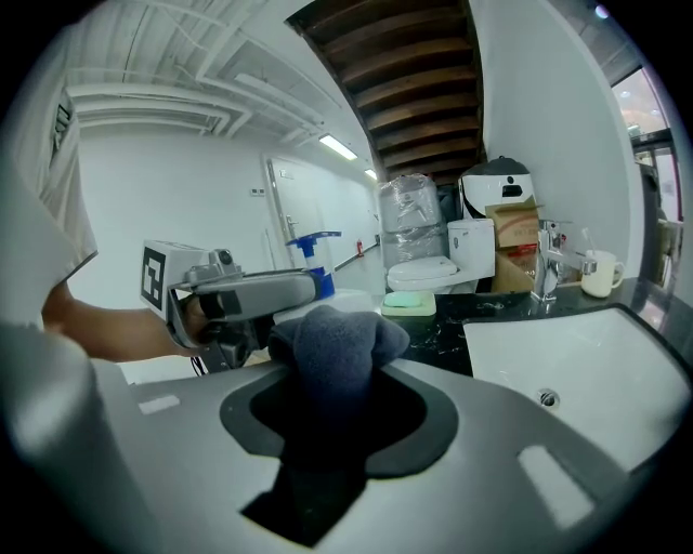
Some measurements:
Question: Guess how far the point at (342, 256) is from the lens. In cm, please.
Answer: Depth: 340.5 cm.

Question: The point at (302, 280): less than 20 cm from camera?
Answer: yes

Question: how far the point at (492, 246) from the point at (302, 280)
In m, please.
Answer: Estimated: 1.061 m.

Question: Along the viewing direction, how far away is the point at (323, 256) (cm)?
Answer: It's roughly 283.8 cm from the lens.

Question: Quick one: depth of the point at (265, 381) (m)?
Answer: Its depth is about 0.064 m.

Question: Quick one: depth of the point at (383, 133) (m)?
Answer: About 1.499 m.

